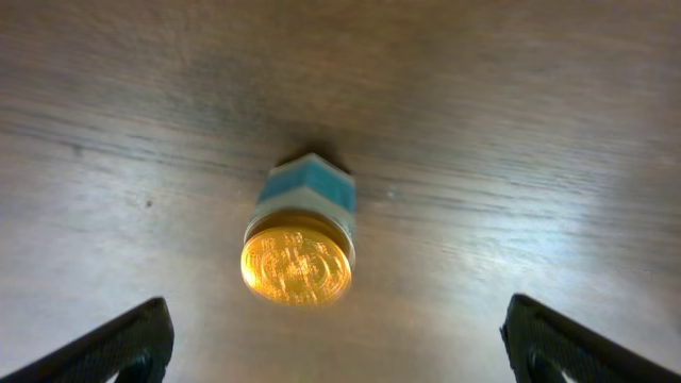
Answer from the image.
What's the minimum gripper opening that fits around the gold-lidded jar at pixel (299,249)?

36 millimeters

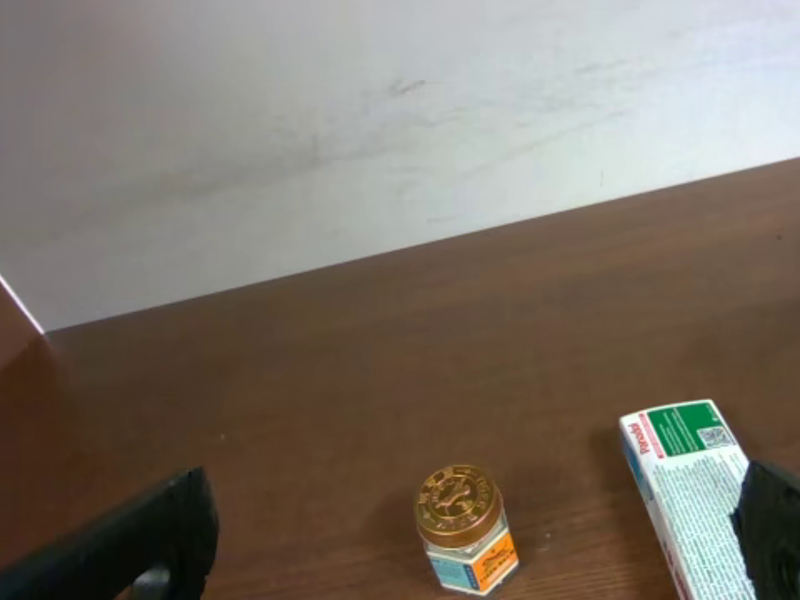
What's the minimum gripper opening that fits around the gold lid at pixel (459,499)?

38 millimeters

